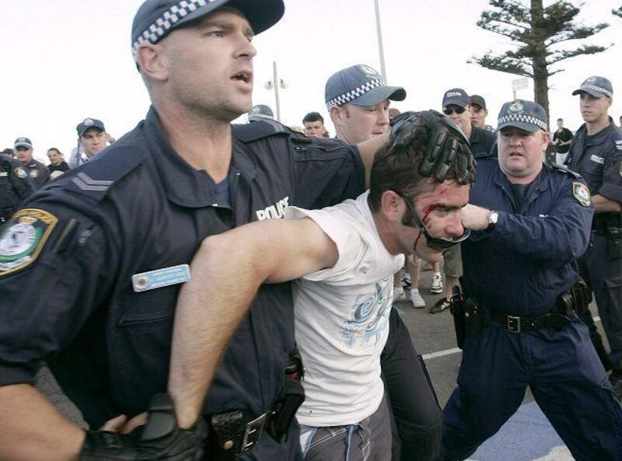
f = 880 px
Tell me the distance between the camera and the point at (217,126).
1.64m

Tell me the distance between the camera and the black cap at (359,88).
2.64m

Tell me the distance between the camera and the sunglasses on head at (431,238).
1.73m

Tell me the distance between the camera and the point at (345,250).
1.63m

